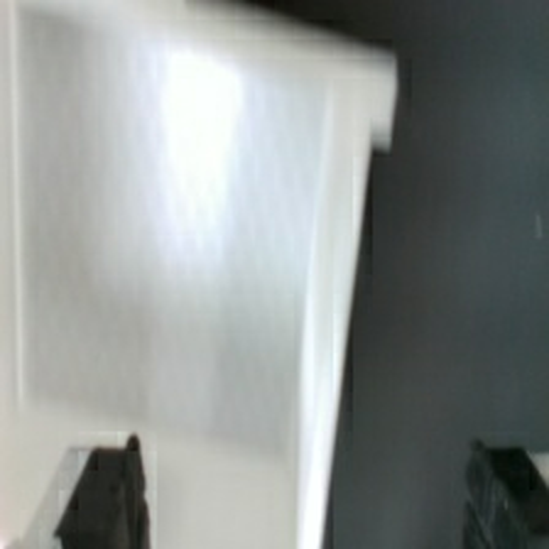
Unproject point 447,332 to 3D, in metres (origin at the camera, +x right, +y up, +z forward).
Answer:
(0.061, -0.013, 0.140)

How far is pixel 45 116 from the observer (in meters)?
0.124

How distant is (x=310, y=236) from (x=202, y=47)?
0.049 metres

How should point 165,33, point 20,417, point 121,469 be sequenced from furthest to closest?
point 20,417, point 165,33, point 121,469

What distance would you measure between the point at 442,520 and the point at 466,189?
7.5 cm

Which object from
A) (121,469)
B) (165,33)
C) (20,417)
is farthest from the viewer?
(20,417)

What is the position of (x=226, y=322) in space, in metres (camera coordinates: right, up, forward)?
(-0.018, -0.010, 0.137)

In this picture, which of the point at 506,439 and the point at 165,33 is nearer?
the point at 165,33

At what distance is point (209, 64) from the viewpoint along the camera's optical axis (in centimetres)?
12.2

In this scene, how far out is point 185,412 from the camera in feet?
0.469

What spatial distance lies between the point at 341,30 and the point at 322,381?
6.8 centimetres

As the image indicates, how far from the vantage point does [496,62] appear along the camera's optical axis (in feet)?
0.409

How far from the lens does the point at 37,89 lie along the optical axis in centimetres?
12.3

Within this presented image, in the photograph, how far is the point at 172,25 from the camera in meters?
0.120

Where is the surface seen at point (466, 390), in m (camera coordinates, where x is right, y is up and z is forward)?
(0.070, -0.025, 0.144)

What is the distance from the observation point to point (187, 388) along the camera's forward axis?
0.141 meters

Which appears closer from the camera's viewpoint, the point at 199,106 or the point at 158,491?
the point at 199,106

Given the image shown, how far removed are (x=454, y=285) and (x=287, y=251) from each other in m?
0.059

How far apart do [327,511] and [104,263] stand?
0.320 feet

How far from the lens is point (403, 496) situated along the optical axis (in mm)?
152

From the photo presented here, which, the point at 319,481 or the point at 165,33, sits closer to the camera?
the point at 165,33

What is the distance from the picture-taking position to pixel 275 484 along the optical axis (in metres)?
0.149
